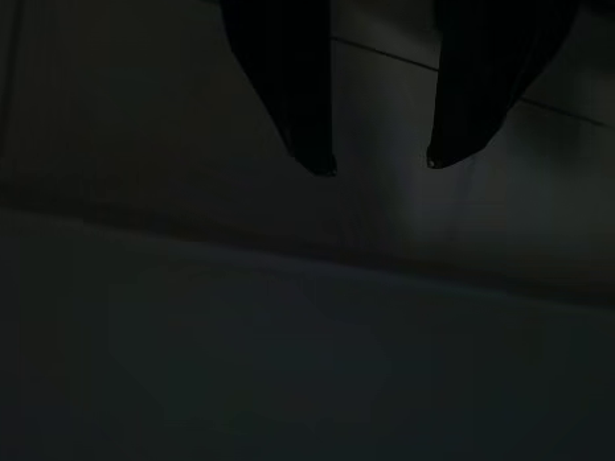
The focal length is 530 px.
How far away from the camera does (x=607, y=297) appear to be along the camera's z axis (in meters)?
0.833

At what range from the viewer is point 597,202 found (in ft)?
2.633

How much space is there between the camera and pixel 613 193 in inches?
31.63

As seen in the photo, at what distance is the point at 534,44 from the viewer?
72mm

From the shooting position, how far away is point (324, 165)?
0.300 feet
